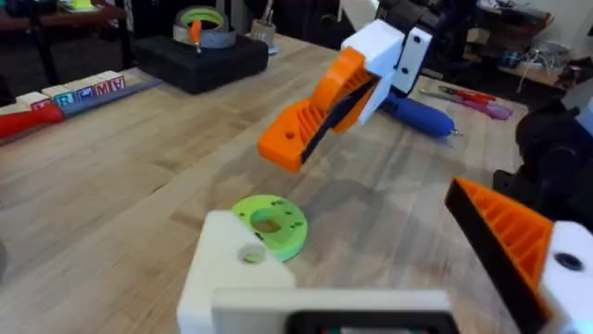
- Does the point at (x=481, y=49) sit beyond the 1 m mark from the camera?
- yes
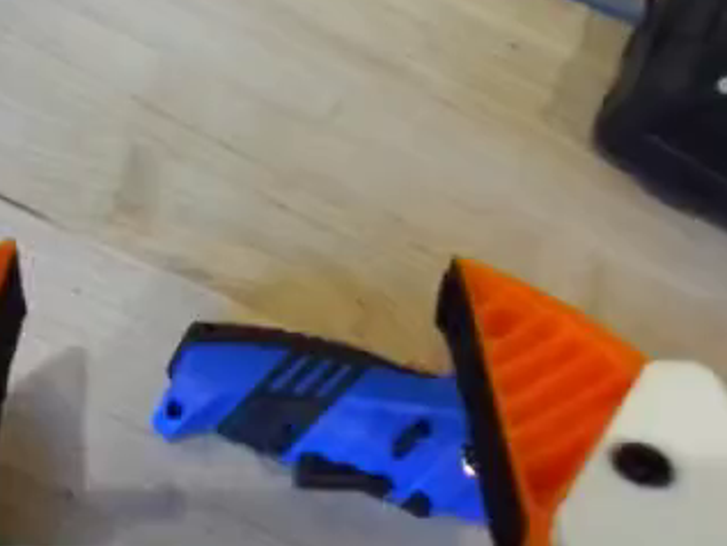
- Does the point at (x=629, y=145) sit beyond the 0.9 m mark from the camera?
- no
